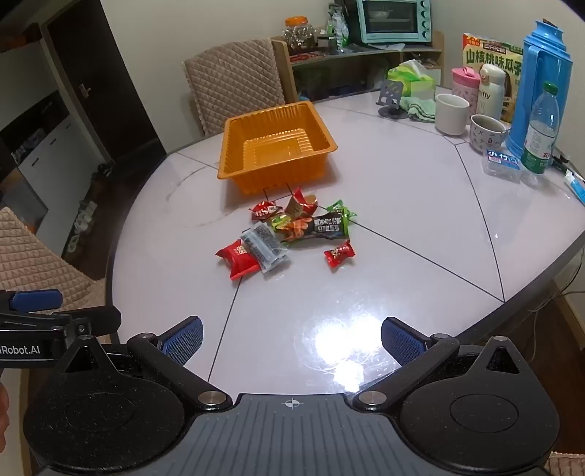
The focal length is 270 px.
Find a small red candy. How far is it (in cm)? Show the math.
Position in the image: (242, 263)
Edges: (229, 246), (246, 274)
Apparent size = sqrt((246 - 229)**2 + (274 - 246)**2) = 33 px
Physical size ~ 4.9 cm
Depth = focal length * physical size / apparent size = 270 * 4.9 / 33 = 40.1 cm
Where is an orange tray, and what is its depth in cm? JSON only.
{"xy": [281, 144], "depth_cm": 60.7}
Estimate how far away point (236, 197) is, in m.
0.517
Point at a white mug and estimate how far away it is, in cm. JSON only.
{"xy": [452, 114], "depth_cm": 48.6}
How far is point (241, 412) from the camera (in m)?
0.052
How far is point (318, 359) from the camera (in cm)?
30.6
